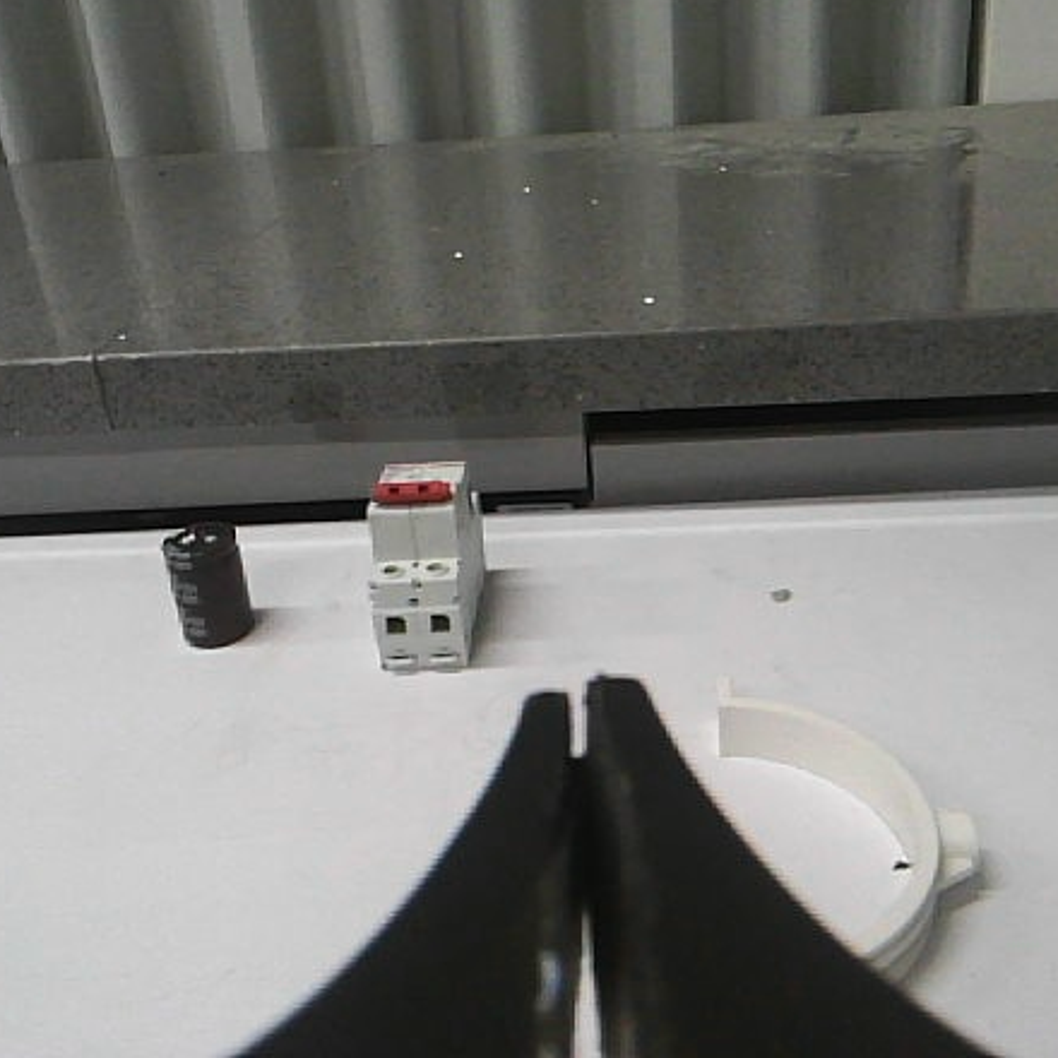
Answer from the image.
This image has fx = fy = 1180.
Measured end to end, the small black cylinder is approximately 5.3 centimetres.
